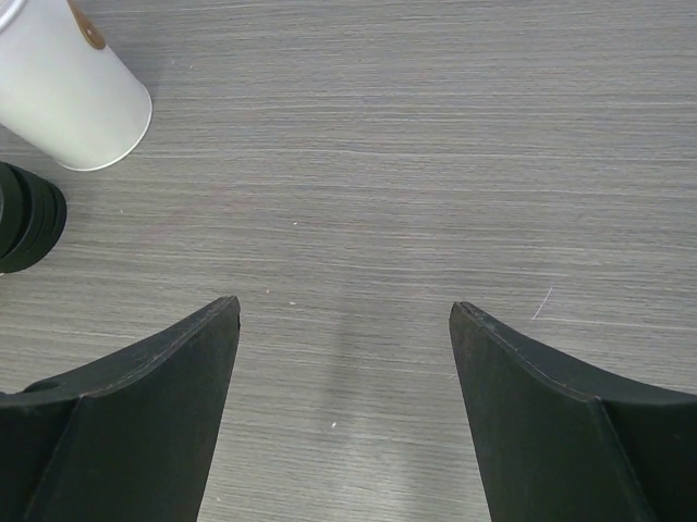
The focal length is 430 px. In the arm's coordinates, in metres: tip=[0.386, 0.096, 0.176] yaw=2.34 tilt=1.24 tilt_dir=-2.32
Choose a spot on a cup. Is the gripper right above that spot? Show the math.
Cup: pixel (71, 98)
Spot straight below the gripper: (376, 366)
Error right in the image ≈ -0.220 m
Error up in the image ≈ 0.187 m
Image right, in the arm's axes = (cos(yaw), sin(yaw)) = (cos(2.34), sin(2.34)) = (-0.696, 0.718)
Image up, in the arm's axes = (-sin(yaw), cos(yaw)) = (-0.718, -0.696)
Move = error right * image right + error up * image up = -0.220 * (-0.696, 0.718) + 0.187 * (-0.718, -0.696) = (0.019, -0.288) m
Target = tip + move = (0.386, 0.096) + (0.019, -0.288) = (0.405, -0.192) m
Distance to move = sqrt(0.019^2 + (-0.288)^2) = 0.289 m
Lined up (within 0.02 m)? 0.289 >= 0.02, so no
